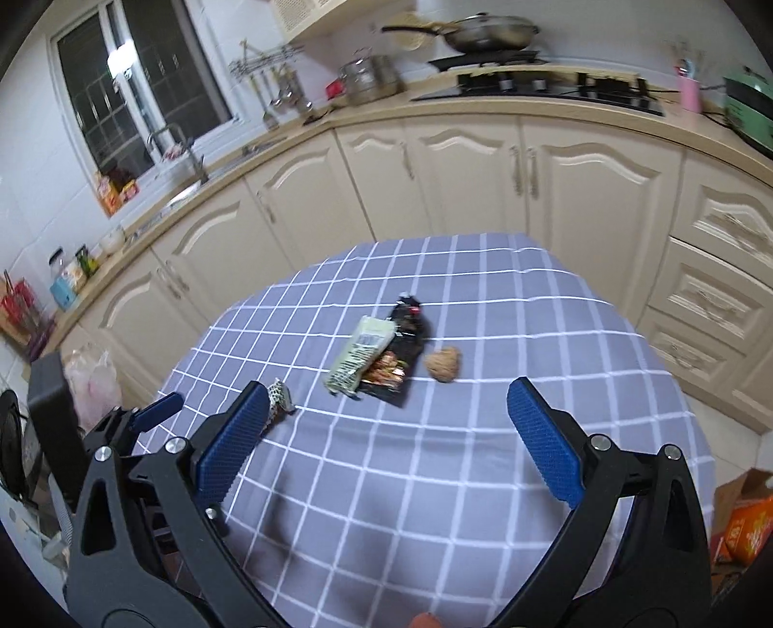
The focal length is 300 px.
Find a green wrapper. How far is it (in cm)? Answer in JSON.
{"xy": [360, 353], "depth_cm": 24.0}
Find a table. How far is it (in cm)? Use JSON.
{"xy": [483, 483], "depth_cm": 14.8}
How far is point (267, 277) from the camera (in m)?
1.15
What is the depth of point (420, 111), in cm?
75.1
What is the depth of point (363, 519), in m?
0.15
